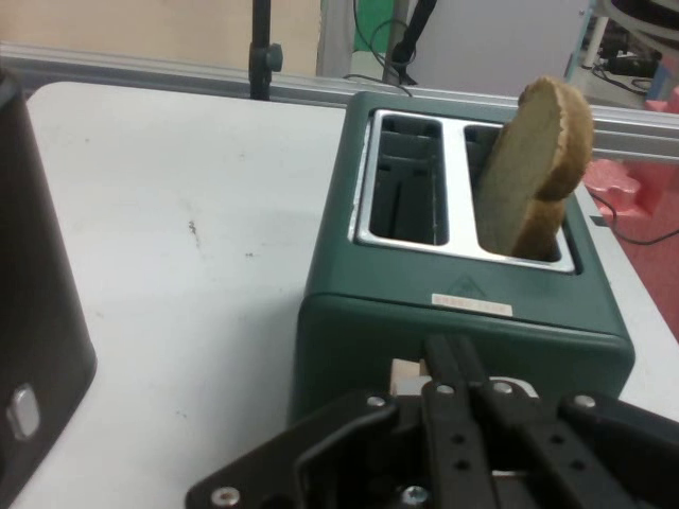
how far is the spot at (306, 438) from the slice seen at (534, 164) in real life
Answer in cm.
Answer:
20.5
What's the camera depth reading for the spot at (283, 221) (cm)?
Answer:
57.1
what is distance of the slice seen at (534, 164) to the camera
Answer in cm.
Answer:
28.7
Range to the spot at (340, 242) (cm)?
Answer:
25.9
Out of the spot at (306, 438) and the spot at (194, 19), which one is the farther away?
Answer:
spot at (194, 19)
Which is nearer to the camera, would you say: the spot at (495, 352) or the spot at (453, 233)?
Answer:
spot at (495, 352)
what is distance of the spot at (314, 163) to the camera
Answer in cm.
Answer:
66.1
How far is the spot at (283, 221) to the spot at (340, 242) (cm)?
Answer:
31.7
